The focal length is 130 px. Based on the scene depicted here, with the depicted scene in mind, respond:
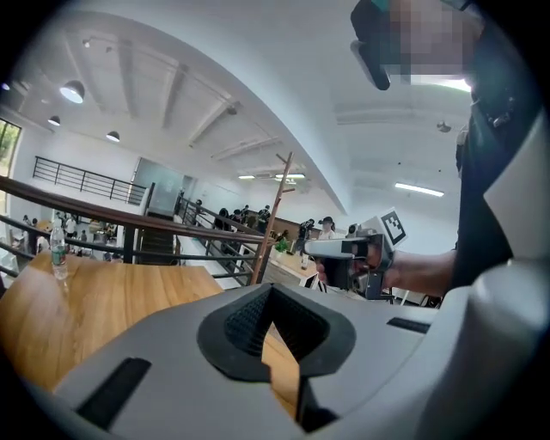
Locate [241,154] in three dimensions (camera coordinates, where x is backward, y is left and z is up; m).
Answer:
(-4.400, 1.157, 2.429)

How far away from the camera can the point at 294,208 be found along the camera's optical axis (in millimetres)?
4902

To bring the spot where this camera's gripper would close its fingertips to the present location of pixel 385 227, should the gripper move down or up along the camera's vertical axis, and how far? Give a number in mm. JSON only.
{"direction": "up", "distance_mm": 42}

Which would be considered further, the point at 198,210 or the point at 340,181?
the point at 198,210

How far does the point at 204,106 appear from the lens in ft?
8.13

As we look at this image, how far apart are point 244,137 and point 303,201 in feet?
9.74

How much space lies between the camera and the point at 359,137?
206.5cm

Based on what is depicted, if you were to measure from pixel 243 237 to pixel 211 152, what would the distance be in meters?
5.24

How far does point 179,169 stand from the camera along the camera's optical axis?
164.25 inches

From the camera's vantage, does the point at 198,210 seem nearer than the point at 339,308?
No

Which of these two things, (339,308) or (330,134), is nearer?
(339,308)

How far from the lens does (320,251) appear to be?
0.19 metres

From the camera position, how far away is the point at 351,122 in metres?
1.75

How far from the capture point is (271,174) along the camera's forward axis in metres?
4.75

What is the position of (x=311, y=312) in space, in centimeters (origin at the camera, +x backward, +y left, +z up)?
(-6.5, -2.3, -5.4)

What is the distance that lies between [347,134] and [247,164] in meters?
3.93

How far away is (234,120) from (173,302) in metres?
3.91

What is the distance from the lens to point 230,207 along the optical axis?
5.60m

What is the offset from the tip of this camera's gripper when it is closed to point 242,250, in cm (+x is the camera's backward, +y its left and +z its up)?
(-173.5, 44.4, -38.7)

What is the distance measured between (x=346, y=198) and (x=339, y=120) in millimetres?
1813

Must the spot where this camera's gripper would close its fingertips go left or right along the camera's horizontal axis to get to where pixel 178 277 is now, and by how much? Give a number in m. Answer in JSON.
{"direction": "left", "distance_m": 0.480}

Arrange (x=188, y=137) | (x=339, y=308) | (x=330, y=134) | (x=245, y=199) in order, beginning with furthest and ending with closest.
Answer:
(x=245, y=199)
(x=188, y=137)
(x=330, y=134)
(x=339, y=308)

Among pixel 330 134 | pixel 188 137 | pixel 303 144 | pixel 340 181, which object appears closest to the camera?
pixel 303 144

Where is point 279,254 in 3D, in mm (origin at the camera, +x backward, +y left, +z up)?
(-1553, -86, -421)

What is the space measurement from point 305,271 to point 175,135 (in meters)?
5.79

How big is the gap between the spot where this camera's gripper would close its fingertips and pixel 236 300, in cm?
4.6

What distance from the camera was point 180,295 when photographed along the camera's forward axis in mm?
431
